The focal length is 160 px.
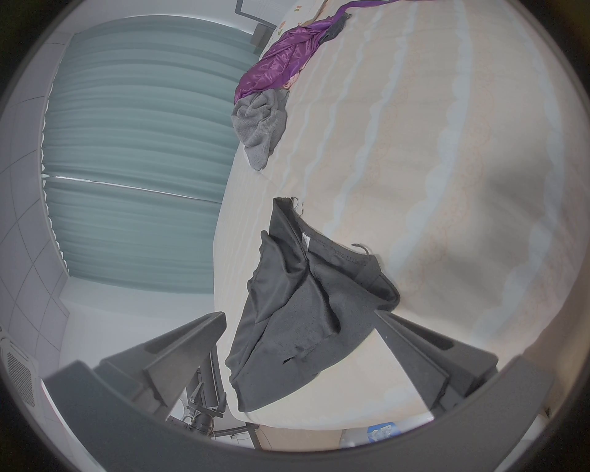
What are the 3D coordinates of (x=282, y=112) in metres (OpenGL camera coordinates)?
(-0.028, 0.292, -0.320)

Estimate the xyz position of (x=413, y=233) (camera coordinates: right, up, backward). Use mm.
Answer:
(82, 2, -95)

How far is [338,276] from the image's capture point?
13.7 cm

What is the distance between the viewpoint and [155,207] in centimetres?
134.8

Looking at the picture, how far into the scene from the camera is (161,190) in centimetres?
128.6

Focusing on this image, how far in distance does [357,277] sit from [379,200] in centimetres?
6.6

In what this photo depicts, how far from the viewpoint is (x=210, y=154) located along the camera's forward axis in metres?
1.31

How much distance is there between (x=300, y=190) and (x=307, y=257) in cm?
10.1

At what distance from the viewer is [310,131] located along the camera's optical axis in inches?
8.84

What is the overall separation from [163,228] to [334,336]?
6.834ft

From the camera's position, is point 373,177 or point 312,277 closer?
point 373,177

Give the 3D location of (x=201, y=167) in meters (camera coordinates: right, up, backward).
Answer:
(-0.910, 0.670, -1.348)

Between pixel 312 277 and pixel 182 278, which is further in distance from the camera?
pixel 182 278

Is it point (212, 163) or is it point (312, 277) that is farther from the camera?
point (212, 163)

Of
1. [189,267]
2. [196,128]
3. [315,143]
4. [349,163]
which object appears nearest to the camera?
[349,163]

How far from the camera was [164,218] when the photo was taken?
1.46 m

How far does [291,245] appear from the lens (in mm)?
212

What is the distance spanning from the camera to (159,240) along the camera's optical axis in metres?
1.56

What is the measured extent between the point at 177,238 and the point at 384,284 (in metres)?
2.14

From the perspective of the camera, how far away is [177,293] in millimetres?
2122

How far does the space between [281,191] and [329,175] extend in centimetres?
12.0

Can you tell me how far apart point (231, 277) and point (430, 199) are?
596 mm

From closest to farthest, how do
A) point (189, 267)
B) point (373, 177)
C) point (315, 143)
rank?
point (373, 177) < point (315, 143) < point (189, 267)
